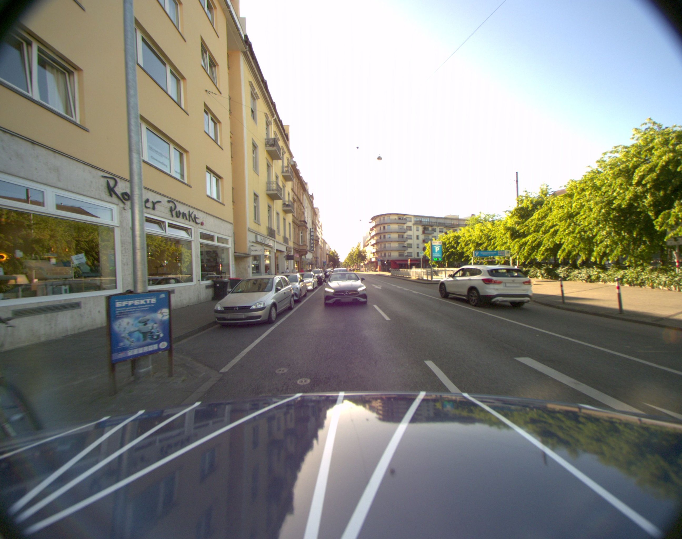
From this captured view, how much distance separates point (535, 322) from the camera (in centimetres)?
763

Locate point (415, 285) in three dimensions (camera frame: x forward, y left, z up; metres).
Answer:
(23.89, -7.28, -1.30)

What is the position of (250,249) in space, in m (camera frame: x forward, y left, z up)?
(17.27, 6.61, 1.64)

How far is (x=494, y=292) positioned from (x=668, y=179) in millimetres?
10270

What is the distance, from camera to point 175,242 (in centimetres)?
1431

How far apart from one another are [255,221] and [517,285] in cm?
1674

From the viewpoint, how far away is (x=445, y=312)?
9.28 metres

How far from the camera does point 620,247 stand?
12829 millimetres

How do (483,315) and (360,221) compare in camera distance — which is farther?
(360,221)

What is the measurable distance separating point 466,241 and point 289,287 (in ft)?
116

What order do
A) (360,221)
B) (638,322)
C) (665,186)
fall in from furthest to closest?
1. (360,221)
2. (665,186)
3. (638,322)

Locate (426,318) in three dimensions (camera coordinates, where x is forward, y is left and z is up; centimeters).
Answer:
(814, -287, -156)

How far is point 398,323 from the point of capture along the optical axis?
7467 mm

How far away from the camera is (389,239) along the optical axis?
7363 cm

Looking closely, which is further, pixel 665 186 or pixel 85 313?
pixel 665 186

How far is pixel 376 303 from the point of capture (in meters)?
11.8

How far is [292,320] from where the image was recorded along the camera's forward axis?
26.8 feet

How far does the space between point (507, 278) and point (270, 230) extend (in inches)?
748

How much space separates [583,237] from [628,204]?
4230 mm

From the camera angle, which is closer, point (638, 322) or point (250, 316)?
point (250, 316)

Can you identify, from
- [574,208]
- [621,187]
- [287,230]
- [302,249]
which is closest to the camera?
[621,187]

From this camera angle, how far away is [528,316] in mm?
8243

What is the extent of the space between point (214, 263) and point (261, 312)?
951 centimetres
